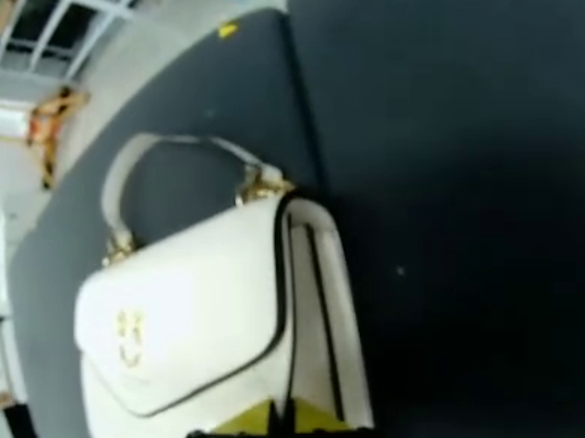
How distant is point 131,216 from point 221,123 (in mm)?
121

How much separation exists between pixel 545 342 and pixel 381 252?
83 mm

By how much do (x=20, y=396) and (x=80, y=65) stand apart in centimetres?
333.7

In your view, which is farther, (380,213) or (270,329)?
(380,213)

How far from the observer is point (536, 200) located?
0.10 metres

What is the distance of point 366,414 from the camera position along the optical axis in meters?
0.12

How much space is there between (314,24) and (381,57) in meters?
0.05

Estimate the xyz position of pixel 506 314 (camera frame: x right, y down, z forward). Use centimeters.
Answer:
(8.7, 3.4, 10.4)

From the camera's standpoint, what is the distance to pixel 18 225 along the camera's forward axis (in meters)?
2.08

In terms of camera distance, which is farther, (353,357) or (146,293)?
(146,293)

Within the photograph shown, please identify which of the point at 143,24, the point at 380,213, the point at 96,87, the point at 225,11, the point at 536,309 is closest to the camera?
the point at 536,309

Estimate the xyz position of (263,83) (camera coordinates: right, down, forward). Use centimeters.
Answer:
(-1.7, -8.5, 18.6)

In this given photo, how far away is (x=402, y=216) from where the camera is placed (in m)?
0.13

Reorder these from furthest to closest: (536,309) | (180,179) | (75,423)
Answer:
1. (75,423)
2. (180,179)
3. (536,309)

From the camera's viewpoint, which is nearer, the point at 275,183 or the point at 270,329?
the point at 270,329

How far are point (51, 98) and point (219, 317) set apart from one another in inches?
150.27

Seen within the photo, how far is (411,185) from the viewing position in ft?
0.43

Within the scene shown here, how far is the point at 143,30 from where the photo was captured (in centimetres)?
194.4

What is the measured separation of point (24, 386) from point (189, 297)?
3.700 ft

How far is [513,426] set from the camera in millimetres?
90

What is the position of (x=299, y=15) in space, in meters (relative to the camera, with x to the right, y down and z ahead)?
(0.006, -0.133, 0.177)

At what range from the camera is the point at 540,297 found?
96 millimetres

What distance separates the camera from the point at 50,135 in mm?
2576
